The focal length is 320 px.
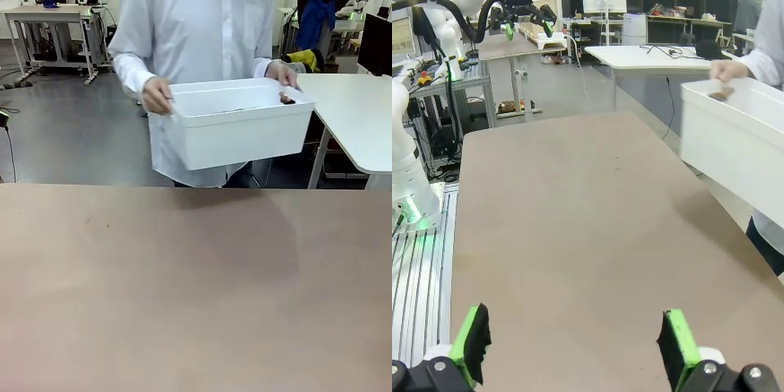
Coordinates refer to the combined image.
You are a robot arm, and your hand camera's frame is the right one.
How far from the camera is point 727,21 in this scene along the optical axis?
5744 millimetres

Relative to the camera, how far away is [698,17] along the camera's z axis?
18.958ft

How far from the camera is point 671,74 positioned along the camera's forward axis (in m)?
1.787

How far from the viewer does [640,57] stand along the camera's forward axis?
192.0 cm

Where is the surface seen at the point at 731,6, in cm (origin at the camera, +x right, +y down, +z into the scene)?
(314.1, -401.8, 552.0)

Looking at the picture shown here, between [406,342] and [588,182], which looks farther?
[588,182]

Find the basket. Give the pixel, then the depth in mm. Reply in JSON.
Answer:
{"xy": [768, 157], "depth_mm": 476}

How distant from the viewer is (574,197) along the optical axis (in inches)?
29.02

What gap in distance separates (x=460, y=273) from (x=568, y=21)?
5.246m

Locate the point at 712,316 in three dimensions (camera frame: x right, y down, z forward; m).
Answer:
(0.210, 0.196, 0.479)

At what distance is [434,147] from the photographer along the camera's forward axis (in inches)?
97.57

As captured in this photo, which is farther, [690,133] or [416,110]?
[416,110]

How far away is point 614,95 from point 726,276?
170.4cm

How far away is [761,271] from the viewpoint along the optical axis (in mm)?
551

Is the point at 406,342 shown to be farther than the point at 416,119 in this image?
No

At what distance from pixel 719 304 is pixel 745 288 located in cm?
6.8

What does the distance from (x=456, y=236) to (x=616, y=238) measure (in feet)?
1.097

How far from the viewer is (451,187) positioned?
40.51 inches
